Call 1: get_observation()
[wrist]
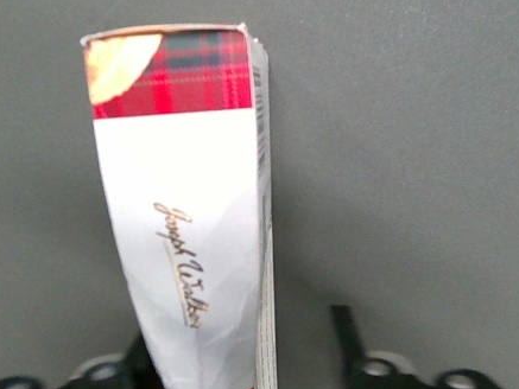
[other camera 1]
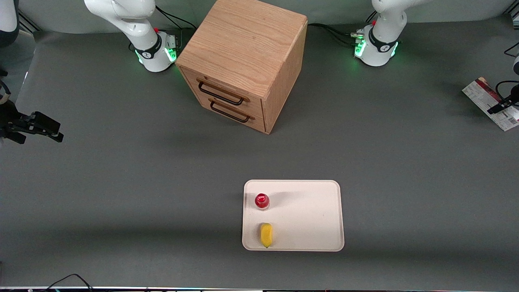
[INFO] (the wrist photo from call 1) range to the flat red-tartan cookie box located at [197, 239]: 105 mm.
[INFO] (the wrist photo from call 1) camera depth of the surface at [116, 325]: 222 mm.
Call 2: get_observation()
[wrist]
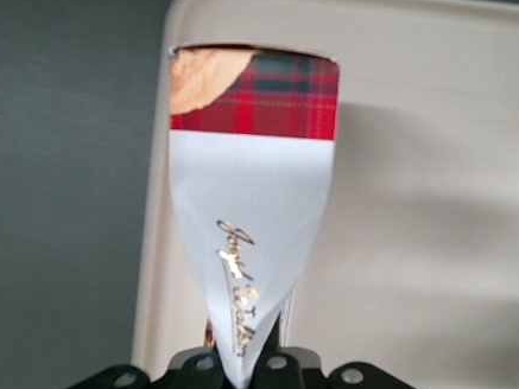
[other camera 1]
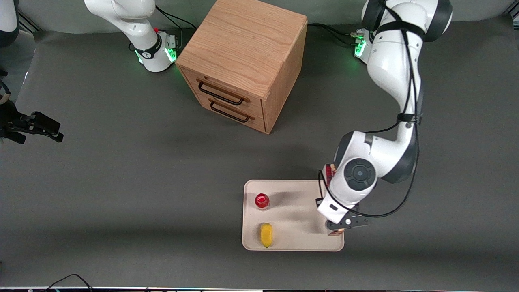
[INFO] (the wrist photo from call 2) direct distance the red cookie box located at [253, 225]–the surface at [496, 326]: 223 mm.
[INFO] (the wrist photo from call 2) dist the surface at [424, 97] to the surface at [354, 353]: 157 mm.
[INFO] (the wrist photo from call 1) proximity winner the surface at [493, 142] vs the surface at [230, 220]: The surface at [230, 220].
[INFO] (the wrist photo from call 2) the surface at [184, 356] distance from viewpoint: 127 mm.
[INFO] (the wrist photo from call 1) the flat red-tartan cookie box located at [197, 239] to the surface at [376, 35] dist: 122 mm.
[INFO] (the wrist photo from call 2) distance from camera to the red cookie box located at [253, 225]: 117 mm.
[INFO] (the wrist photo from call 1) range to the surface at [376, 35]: 181 mm.
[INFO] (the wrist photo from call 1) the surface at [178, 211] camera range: 103 mm.
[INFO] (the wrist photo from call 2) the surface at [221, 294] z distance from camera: 118 mm.
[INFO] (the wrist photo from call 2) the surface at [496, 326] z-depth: 271 mm.
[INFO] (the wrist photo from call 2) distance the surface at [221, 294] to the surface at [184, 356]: 23 mm.
